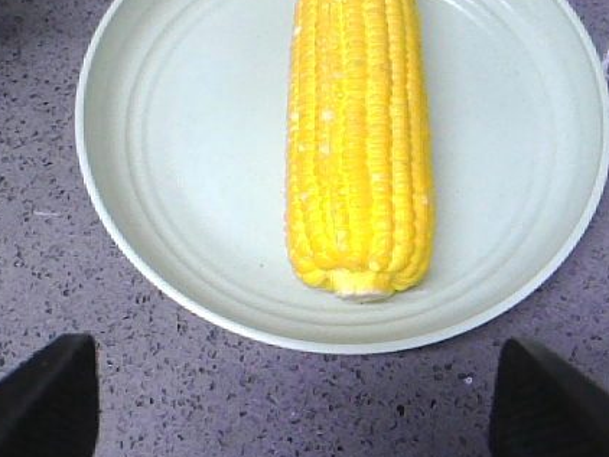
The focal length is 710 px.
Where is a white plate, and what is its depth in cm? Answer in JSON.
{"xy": [182, 85], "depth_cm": 28.7}
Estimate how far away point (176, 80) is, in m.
0.288
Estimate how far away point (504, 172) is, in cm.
27.3
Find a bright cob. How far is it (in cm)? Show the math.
Location: (358, 143)
Opposite edges: (289, 93), (425, 93)
Span in pixels = 425 - 289 = 136 px
Real span ≈ 4.7 cm
Distance = focal length * real span / span in pixels = 710 * 4.7 / 136 = 24.5 cm
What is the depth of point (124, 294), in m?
0.259
